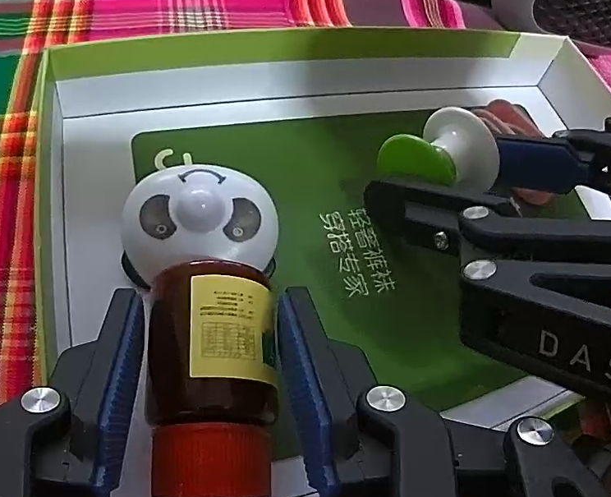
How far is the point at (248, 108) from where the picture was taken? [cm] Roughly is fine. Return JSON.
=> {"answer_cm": 19}
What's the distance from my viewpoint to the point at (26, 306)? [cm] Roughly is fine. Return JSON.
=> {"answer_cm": 13}
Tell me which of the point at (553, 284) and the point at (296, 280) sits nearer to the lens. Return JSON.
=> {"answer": "point at (553, 284)"}
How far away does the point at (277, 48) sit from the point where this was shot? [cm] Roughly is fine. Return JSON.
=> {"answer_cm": 17}
